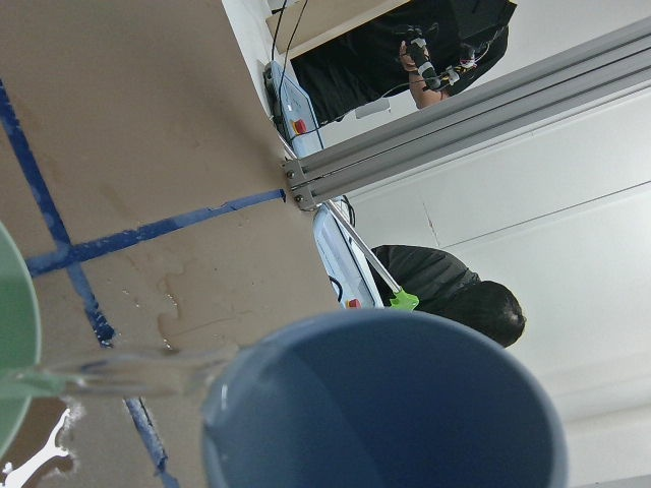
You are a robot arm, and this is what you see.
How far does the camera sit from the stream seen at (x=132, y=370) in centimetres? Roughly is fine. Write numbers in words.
Twenty-six centimetres
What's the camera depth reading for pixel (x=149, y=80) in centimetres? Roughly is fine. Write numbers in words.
Thirty-eight centimetres
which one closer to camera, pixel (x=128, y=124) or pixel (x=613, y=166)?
Pixel (x=128, y=124)
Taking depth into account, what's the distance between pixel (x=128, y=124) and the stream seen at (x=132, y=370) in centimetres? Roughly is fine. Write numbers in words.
Eighteen centimetres
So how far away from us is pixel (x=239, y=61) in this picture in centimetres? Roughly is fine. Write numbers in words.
Sixty centimetres
